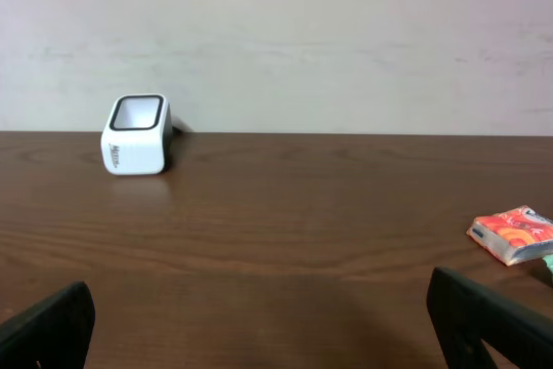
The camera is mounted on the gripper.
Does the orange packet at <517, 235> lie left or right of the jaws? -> right
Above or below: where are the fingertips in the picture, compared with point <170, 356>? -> above
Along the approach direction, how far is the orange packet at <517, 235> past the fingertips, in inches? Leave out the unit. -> 7.8
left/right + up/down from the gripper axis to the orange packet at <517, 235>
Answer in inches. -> 10.0 to the right; 4.2 down
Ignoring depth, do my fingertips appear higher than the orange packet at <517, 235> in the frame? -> no
